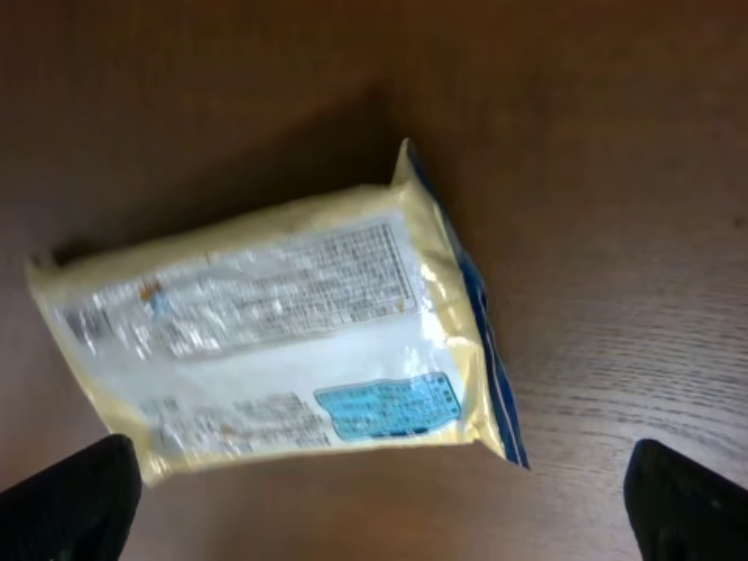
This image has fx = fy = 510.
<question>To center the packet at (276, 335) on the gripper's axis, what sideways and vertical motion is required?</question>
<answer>left: 4.4 cm, down: 3.9 cm</answer>
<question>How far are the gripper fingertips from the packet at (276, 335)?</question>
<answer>approx 12.6 cm</answer>
